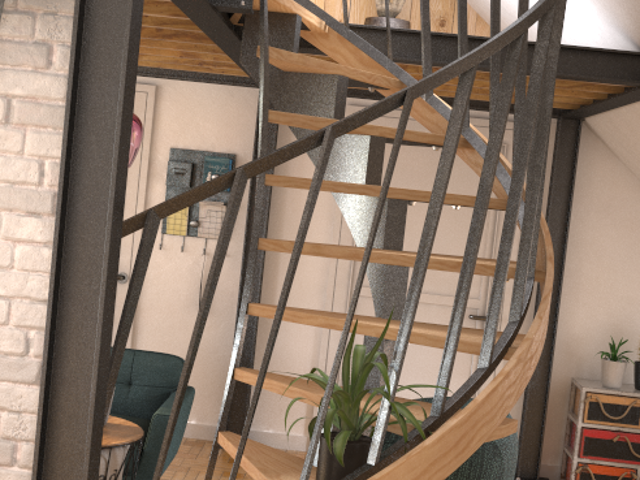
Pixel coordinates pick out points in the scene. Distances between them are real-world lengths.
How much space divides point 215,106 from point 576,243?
252 centimetres

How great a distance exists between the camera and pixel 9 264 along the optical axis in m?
2.86

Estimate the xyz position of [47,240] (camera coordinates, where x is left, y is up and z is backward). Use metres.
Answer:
(0.68, 0.00, -2.85)

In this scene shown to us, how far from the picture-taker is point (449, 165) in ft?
10.6

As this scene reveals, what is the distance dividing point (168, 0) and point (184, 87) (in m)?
3.42

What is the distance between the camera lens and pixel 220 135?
757 cm

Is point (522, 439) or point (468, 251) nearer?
point (468, 251)

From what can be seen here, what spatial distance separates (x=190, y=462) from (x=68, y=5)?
4.62 m

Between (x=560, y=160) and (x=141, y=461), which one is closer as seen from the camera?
(x=141, y=461)

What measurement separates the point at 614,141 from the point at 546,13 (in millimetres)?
3712

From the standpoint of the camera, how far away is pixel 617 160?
7.48 metres

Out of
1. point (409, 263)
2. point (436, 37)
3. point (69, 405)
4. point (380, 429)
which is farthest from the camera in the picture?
point (436, 37)

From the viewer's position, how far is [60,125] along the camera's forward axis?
9.31 ft

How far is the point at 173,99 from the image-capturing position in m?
7.56

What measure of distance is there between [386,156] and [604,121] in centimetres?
140

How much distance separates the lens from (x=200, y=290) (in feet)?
24.9

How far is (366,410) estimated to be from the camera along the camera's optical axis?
3.51 m

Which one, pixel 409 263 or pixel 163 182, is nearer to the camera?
pixel 409 263

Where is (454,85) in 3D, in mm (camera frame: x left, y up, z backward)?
(-723, 831, -6227)

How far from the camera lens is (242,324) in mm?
4031

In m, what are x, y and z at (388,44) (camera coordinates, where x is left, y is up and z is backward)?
(-0.29, 0.83, -4.96)

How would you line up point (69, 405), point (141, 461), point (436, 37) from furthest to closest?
point (141, 461) → point (436, 37) → point (69, 405)

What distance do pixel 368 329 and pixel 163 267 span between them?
13.1 ft
